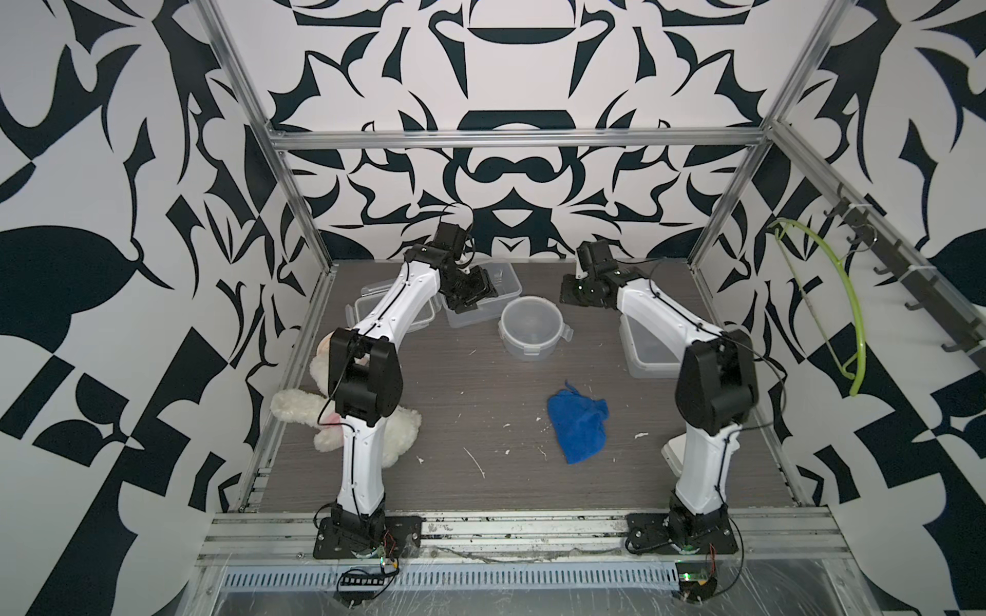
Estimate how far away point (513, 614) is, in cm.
68.2
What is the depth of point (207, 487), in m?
0.760
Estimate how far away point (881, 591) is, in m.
0.682
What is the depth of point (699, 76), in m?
0.854
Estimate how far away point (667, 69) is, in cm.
84.4
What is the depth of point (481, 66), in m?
0.832
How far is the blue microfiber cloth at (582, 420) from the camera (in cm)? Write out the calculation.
True span ~ 16.3 cm
Opposite edges: (571, 386), (593, 454)
Span in pixels = sqrt((593 - 571)**2 + (454 - 386)**2) = 71 px
Focal length ~ 390 px
Distance from the camera = focal length * true span / span in pixels = 390 * 16.3 / 71 = 89.5 cm
